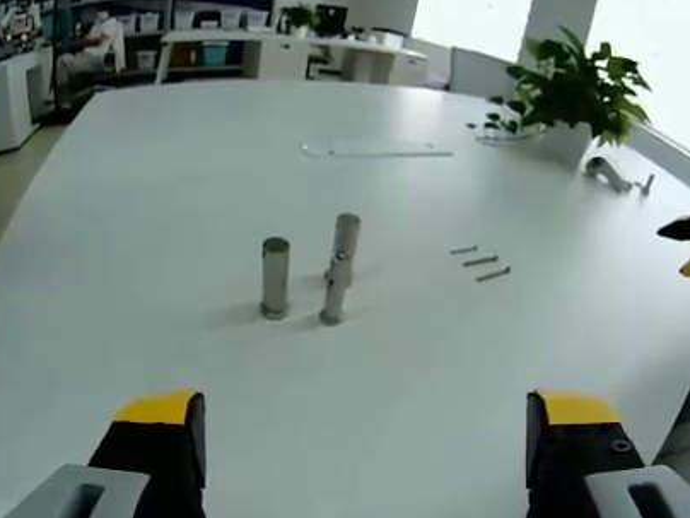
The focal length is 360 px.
Input: what's the real distance point (511, 241) to point (376, 214)
Output: 18.0 centimetres
Input: How far is point (192, 45) away from point (274, 452)?
Output: 503.8 centimetres
Input: Distance of point (274, 452) from the lens?
Output: 19.5 centimetres
Input: the depth at point (192, 45)?
Output: 382.8 centimetres
Input: Is point (127, 163) out past 30 centimetres from the camera?
Output: yes
Input: Given point (511, 241) and point (554, 129), return the one closer to the camera.
Output: point (511, 241)
Input: What's the distance to point (108, 11) from the camera position?
Output: 312.9 centimetres
